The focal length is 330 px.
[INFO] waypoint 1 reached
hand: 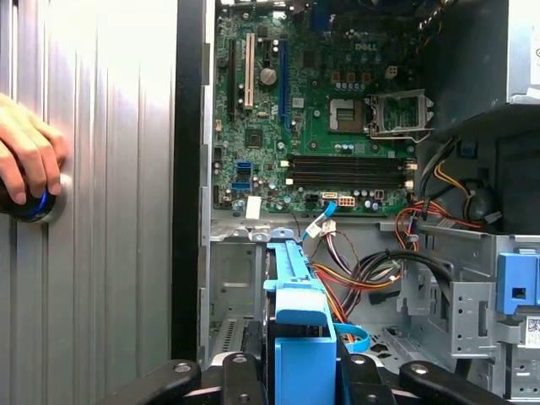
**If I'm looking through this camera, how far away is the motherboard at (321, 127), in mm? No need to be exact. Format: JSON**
{"estimate_mm": 403}

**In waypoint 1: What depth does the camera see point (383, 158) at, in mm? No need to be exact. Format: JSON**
{"estimate_mm": 399}

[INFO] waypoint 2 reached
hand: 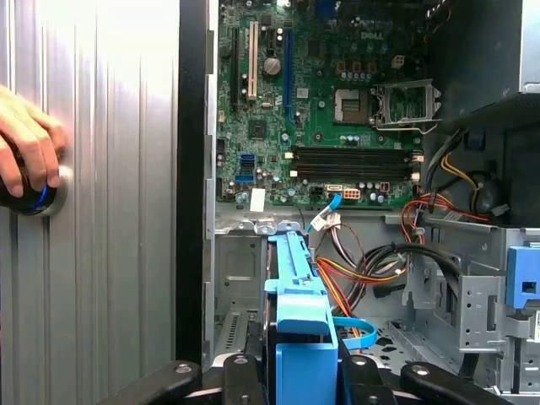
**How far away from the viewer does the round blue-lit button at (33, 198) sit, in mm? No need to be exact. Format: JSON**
{"estimate_mm": 375}

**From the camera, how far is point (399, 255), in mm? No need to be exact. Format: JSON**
{"estimate_mm": 372}

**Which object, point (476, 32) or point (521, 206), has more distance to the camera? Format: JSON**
{"estimate": "point (521, 206)"}

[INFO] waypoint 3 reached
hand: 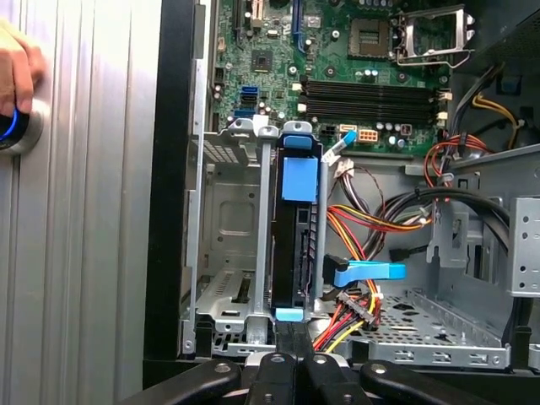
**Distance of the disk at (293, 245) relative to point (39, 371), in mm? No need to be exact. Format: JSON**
{"estimate_mm": 342}

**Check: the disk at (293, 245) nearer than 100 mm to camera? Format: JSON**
{"estimate": false}

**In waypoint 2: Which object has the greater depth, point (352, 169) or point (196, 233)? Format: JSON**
{"estimate": "point (352, 169)"}

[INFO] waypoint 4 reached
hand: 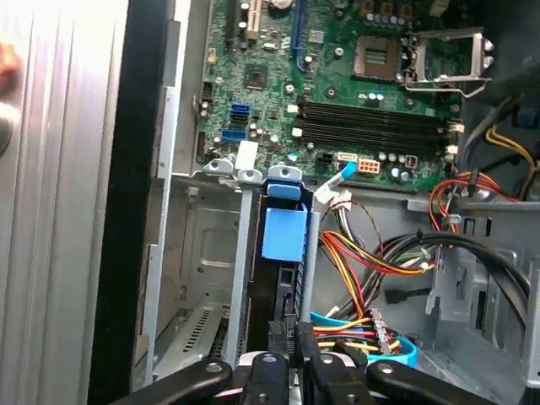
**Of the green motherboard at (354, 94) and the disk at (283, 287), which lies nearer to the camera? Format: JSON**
{"estimate": "disk"}

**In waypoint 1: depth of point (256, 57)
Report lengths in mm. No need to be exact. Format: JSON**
{"estimate_mm": 399}

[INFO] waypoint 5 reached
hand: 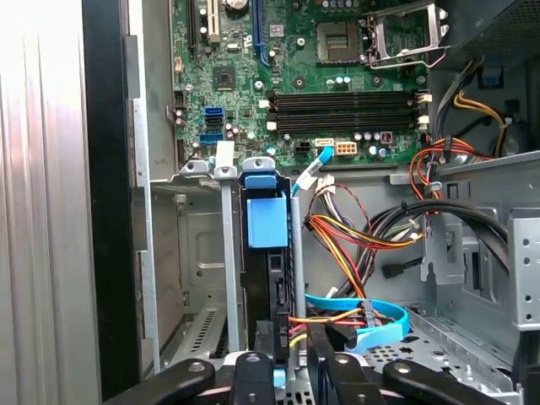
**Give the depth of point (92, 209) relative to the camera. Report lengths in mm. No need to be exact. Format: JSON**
{"estimate_mm": 159}

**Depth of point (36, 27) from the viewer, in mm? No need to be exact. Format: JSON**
{"estimate_mm": 329}

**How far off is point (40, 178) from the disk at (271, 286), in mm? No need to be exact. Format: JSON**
{"estimate_mm": 283}

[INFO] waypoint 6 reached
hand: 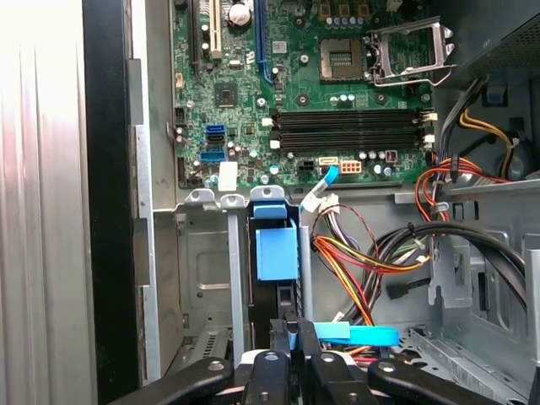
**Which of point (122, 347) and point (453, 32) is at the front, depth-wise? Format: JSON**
{"estimate": "point (122, 347)"}

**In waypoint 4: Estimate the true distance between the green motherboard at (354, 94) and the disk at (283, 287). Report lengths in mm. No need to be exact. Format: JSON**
{"estimate_mm": 214}

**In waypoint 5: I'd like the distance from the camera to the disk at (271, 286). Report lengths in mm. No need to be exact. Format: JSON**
{"estimate_mm": 182}

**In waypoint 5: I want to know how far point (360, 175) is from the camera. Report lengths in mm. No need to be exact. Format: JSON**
{"estimate_mm": 331}

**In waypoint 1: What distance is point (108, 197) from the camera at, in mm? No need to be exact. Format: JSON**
{"estimate_mm": 417}

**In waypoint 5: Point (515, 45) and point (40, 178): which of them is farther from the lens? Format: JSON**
{"estimate": "point (40, 178)"}

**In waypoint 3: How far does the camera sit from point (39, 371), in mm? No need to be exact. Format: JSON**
{"estimate_mm": 359}

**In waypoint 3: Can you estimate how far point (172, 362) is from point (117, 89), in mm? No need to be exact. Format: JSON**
{"estimate_mm": 298}

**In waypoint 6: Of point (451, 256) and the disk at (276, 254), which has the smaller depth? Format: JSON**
{"estimate": "disk at (276, 254)"}

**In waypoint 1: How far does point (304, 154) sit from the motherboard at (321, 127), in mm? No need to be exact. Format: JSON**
{"estimate_mm": 39}

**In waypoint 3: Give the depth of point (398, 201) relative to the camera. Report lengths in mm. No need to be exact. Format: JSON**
{"estimate_mm": 309}

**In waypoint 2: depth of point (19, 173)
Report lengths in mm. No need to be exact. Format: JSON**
{"estimate_mm": 346}

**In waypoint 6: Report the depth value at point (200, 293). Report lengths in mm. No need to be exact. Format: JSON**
{"estimate_mm": 320}

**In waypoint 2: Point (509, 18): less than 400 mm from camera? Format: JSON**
{"estimate": true}

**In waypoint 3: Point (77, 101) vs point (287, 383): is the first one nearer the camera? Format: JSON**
{"estimate": false}

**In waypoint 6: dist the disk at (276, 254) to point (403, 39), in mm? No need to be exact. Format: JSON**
{"estimate_mm": 265}

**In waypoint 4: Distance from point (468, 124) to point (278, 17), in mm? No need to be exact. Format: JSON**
{"estimate_mm": 208}

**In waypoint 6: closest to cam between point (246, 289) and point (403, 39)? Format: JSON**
{"estimate": "point (246, 289)"}

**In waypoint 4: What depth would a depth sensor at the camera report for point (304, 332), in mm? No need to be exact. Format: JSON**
{"estimate_mm": 141}

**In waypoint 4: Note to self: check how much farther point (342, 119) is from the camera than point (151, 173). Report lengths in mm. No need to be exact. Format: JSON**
{"estimate_mm": 150}

